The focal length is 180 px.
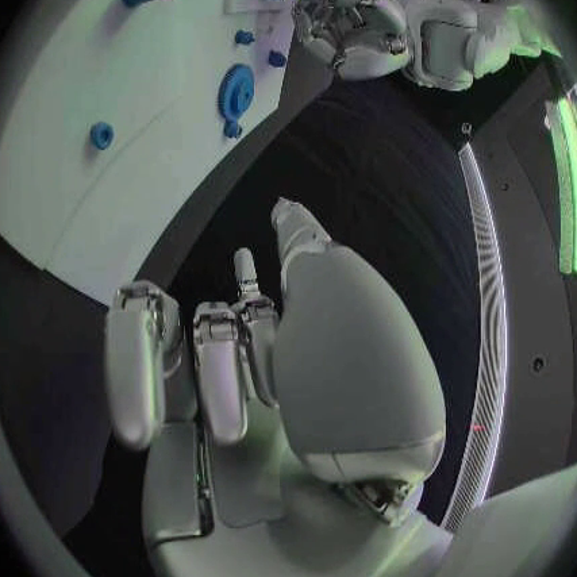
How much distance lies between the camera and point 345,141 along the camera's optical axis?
34.11 inches

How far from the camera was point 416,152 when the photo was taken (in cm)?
106.0

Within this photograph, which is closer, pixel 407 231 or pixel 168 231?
pixel 168 231

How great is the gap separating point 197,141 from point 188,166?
0.028 metres

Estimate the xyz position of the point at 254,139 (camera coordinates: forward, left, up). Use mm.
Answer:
(326, 71, 243)

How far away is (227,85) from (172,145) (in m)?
0.084

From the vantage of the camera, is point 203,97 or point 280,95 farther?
point 280,95

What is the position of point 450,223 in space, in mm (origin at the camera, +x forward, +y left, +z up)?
(969, -1160, 370)

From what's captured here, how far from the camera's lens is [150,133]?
0.383 feet

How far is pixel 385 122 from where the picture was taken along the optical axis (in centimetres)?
105.5

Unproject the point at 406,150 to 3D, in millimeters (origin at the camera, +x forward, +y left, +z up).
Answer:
(1018, -848, 802)

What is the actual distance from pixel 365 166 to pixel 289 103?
66.6 centimetres

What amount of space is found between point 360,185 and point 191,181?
0.827 metres

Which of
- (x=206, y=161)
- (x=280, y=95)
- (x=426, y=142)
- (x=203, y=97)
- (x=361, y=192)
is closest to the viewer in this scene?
(x=203, y=97)

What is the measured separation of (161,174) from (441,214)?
1464mm

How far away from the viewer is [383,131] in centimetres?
100.4

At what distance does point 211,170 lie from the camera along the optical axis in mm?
252

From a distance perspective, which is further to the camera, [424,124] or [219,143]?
[424,124]

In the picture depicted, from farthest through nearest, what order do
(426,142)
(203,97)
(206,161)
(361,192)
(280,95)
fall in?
(426,142)
(361,192)
(280,95)
(206,161)
(203,97)

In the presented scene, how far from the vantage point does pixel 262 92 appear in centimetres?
23.9

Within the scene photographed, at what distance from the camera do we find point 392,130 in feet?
3.432

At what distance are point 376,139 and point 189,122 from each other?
1.215 meters

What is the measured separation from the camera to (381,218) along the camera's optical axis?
2.647 feet
